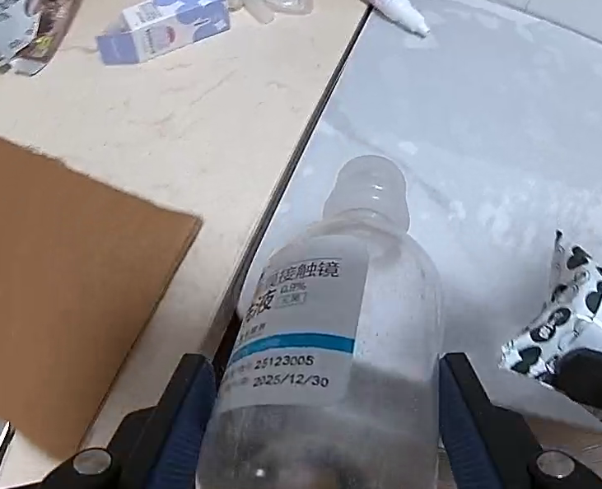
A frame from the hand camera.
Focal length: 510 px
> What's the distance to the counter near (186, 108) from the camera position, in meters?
0.346 meters
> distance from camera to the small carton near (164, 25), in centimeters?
35.5 centimeters
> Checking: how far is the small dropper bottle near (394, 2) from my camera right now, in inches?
15.3 inches
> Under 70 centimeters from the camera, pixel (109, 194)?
yes
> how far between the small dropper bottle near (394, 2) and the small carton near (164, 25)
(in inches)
7.4 inches
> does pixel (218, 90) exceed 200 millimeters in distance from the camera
yes
